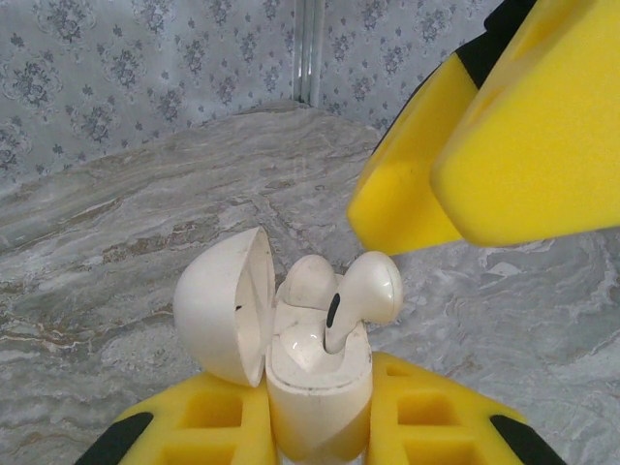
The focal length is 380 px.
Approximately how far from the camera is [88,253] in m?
0.364

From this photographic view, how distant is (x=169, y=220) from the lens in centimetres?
41.5

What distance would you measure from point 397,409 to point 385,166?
5.7cm

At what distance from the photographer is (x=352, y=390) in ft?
0.208

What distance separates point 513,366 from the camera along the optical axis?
0.294 metres

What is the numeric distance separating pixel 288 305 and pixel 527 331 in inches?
12.35

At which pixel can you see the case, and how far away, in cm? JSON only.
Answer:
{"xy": [320, 373], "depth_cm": 6.6}

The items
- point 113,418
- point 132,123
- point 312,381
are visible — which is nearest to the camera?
point 312,381

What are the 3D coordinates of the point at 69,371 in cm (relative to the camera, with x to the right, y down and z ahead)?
(-17.3, 9.8, 26.6)

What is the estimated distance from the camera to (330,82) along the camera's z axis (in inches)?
31.05

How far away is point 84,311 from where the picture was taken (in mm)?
308

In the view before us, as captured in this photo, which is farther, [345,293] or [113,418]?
[113,418]

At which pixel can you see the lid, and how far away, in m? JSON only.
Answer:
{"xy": [218, 305], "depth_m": 0.065}

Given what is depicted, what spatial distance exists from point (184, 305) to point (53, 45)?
530 millimetres

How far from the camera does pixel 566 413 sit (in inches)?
10.48

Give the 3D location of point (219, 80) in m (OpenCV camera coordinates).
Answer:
(-0.164, -0.262, 0.652)

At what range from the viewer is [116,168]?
1.629 ft

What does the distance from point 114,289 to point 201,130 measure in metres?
0.353

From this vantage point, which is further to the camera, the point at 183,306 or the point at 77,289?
the point at 77,289
